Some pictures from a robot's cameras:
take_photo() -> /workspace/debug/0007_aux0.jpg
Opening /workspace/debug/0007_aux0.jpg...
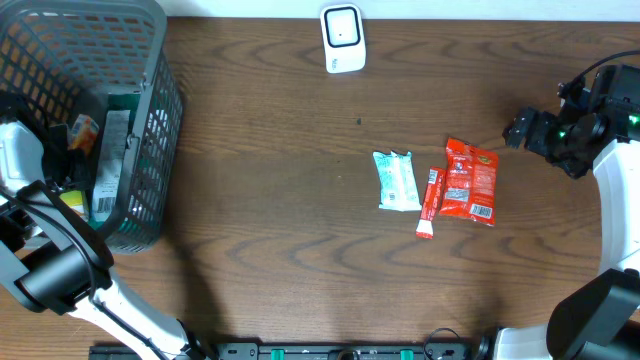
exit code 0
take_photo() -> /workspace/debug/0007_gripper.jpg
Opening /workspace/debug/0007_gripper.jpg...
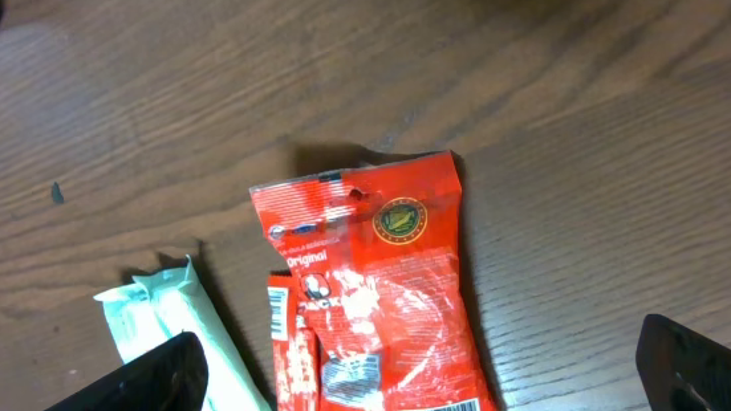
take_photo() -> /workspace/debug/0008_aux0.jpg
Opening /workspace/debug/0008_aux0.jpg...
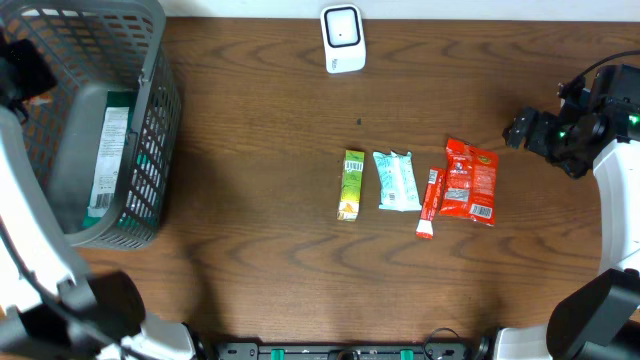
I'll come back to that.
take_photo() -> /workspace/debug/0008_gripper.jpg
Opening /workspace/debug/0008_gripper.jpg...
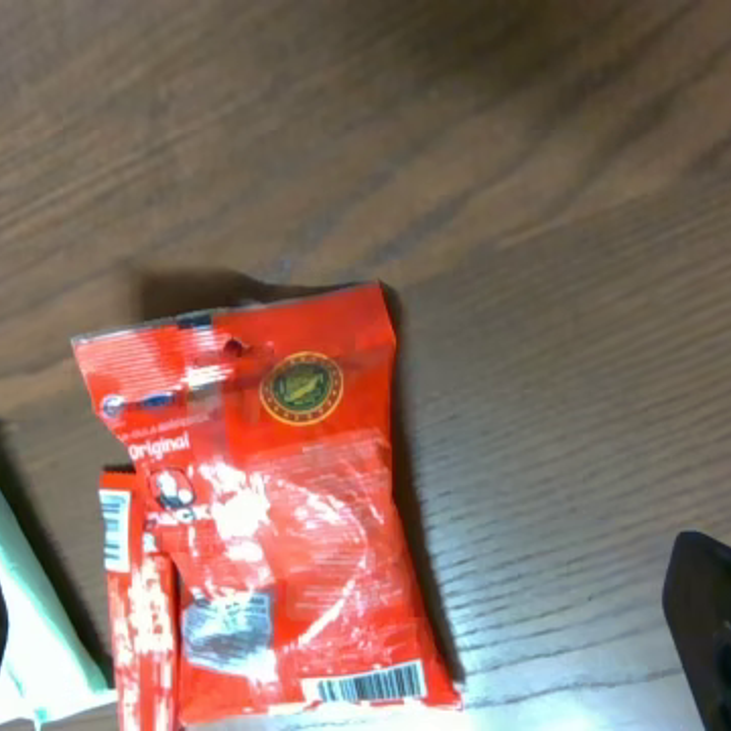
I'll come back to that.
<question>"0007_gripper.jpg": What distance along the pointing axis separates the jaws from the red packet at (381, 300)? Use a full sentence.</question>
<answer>In the gripper's forward direction, the gap from the tips to the red packet at (381, 300) measures 113 mm.</answer>
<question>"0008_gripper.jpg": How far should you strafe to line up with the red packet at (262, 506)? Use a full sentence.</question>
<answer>The left/right gap between the gripper fingers and the red packet at (262, 506) measures 19 mm to the left.</answer>
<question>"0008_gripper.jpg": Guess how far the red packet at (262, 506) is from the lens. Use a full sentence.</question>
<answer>The red packet at (262, 506) is at a depth of 227 mm.</answer>
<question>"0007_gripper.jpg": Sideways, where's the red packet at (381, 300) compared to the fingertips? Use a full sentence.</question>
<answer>The lateral move that lines the hand up with the red packet at (381, 300) is 16 mm to the left.</answer>
